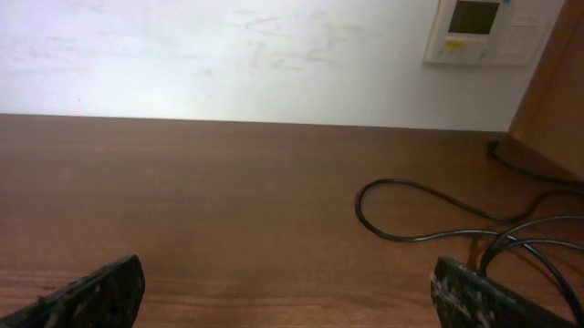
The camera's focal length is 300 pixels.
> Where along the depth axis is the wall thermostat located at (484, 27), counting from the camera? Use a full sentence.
The distance from the camera to the wall thermostat located at (484, 27) is 54.1 cm.
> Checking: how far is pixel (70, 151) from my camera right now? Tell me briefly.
The scene depth at pixel (70, 151) is 47.2 cm.
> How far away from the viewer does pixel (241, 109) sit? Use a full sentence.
In this image, the depth of pixel (241, 109) is roughly 60.9 cm.
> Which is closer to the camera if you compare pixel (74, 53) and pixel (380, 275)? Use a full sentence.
The nearer to the camera, of pixel (74, 53) and pixel (380, 275), is pixel (380, 275).
